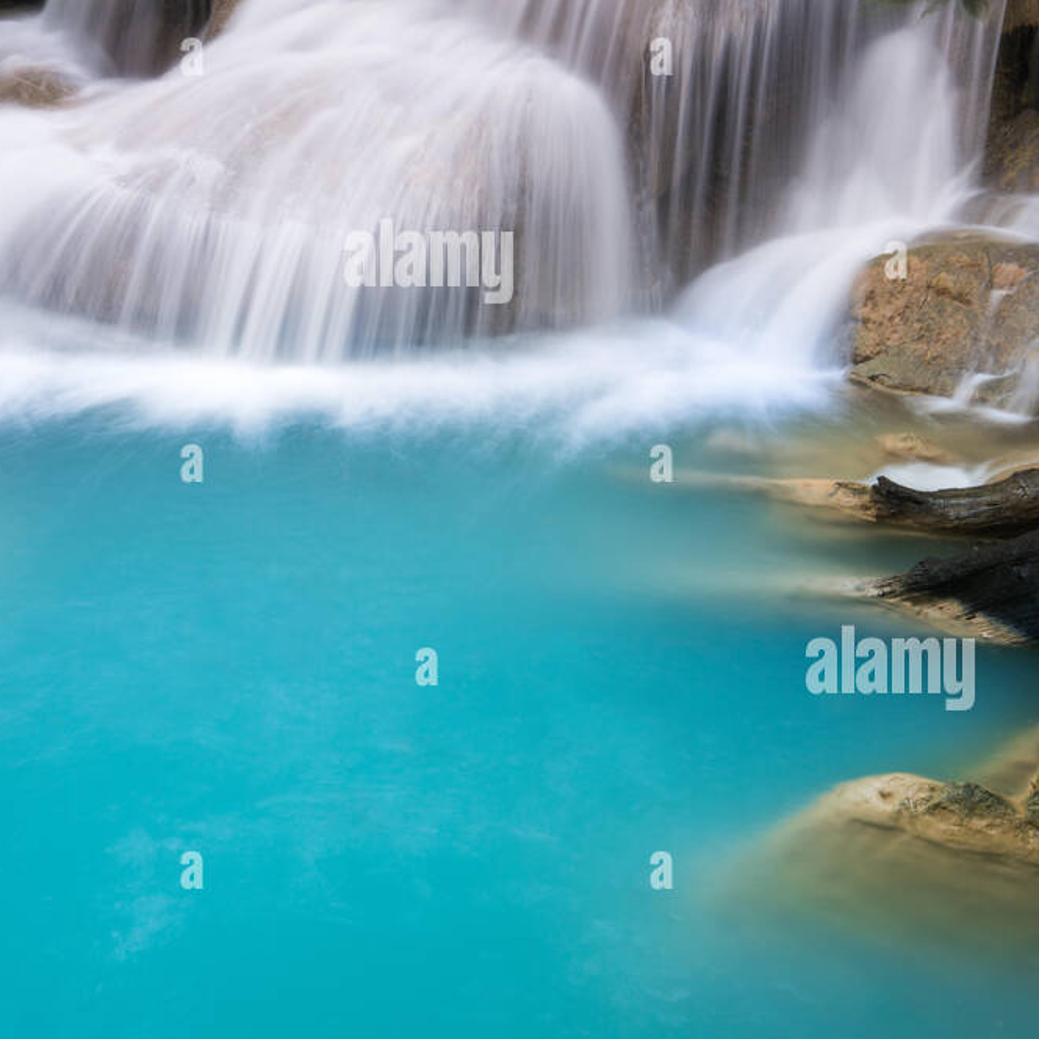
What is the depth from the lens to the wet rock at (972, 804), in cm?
342.6
